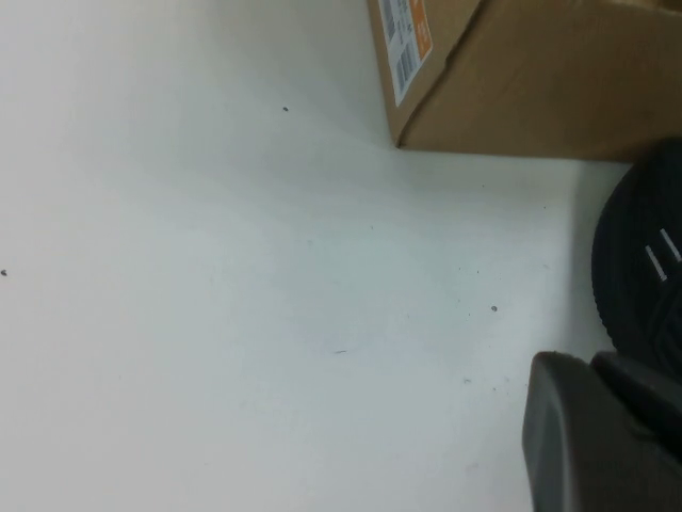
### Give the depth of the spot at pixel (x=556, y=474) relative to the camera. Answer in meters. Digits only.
0.10

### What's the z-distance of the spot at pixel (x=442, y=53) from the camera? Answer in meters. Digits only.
0.32

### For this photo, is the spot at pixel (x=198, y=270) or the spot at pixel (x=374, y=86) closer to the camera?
spot at pixel (x=198, y=270)

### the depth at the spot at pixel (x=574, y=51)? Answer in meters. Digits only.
0.31

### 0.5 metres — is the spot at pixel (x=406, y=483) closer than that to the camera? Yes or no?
yes

